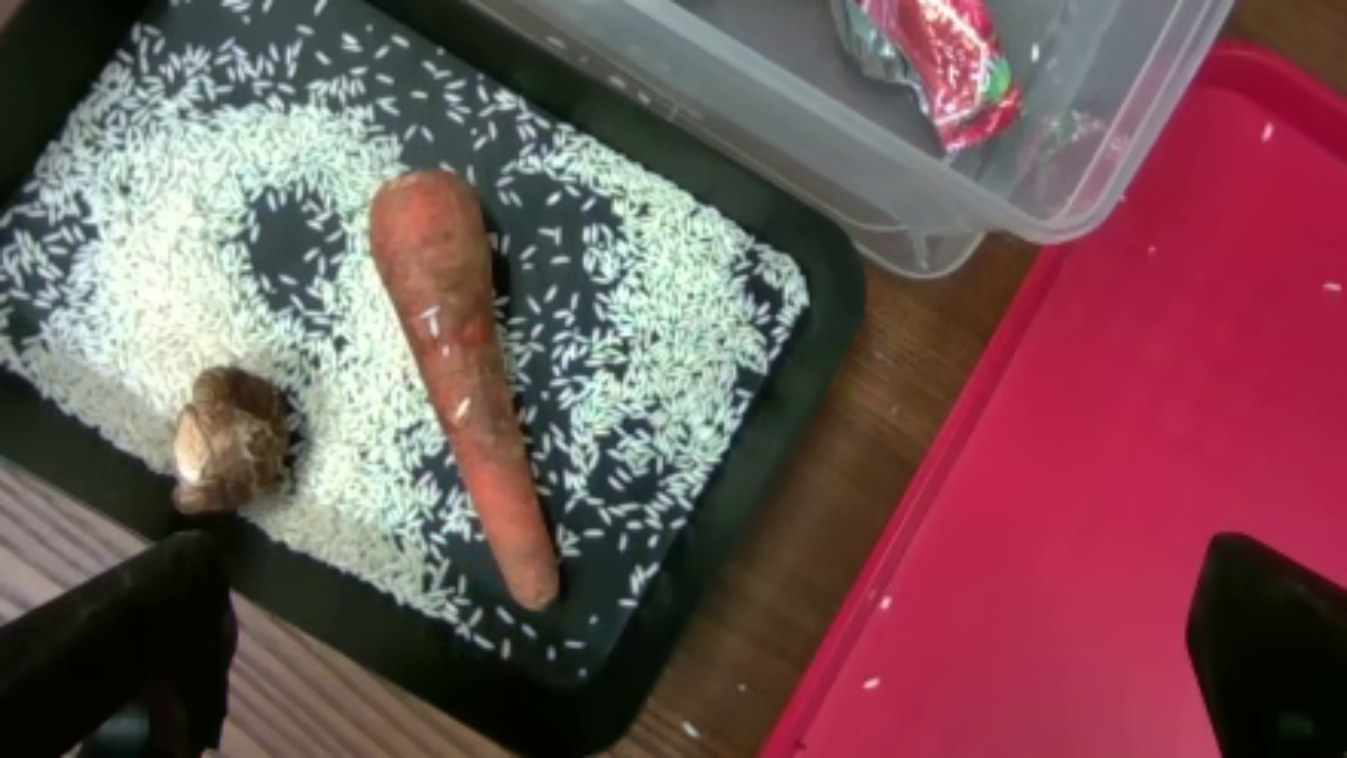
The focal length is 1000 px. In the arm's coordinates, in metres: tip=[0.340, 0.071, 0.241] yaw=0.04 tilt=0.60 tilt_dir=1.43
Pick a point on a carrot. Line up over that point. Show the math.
Carrot: at (429, 233)
Where the gripper would land: (625, 430)
Error right in the image ≈ -0.063 m
Error up in the image ≈ 0.061 m
Image right, in the arm's axes = (cos(yaw), sin(yaw)) = (cos(0.04), sin(0.04)) = (0.999, 0.040)
Image up, in the arm's axes = (-sin(yaw), cos(yaw)) = (-0.040, 0.999)
Move = error right × image right + error up × image up = -0.063 × (0.999, 0.040) + 0.061 × (-0.040, 0.999) = (-0.065, 0.058) m
Goal = tip + move = (0.340, 0.071) + (-0.065, 0.058) = (0.275, 0.129) m
Length of the move = √((-0.065)² + 0.058²) = 0.087 m
Lined up before moving (within 0.02 m)? 0.087 ≥ 0.02, so no
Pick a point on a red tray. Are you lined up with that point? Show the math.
Red tray: at (1317, 365)
Where the gripper would land: (625, 430)
Error right in the image ≈ 0.261 m
Error up in the image ≈ 0.026 m
Image right, in the arm's axes = (cos(yaw), sin(yaw)) = (cos(0.04), sin(0.04)) = (0.999, 0.040)
Image up, in the arm's axes = (-sin(yaw), cos(yaw)) = (-0.040, 0.999)
Move = error right × image right + error up × image up = 0.261 × (0.999, 0.040) + 0.026 × (-0.040, 0.999) = (0.260, 0.036) m
Goal = tip + move = (0.340, 0.071) + (0.260, 0.036) = (0.600, 0.107) m
Length of the move = √(0.260² + 0.036²) = 0.262 m
Lined up (within 0.02 m)? 0.262 ≥ 0.02, so no
